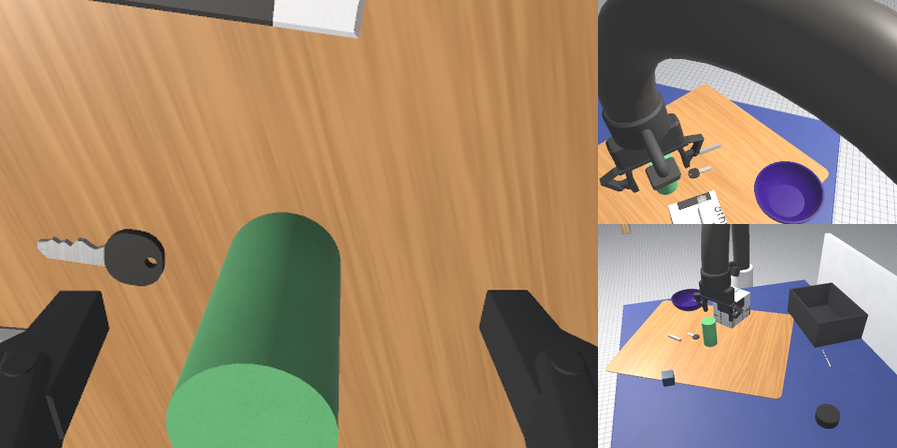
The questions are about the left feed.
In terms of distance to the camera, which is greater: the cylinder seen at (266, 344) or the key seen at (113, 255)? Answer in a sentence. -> Between the cylinder seen at (266, 344) and the key seen at (113, 255), the one lying at greater depth is the key.
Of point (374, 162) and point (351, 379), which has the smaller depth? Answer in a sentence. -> Checking point (374, 162) against point (351, 379), the one with less depth is point (374, 162).
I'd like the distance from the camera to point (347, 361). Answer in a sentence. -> Relative to the camera, point (347, 361) sits at a depth of 202 mm.
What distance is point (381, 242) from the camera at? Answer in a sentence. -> Point (381, 242) is at a depth of 180 mm.
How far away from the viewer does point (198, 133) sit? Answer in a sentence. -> Measured from the camera, point (198, 133) is 169 mm away.
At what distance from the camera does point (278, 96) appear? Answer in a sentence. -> Looking through the camera, point (278, 96) is about 162 mm away.
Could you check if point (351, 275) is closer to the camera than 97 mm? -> No.
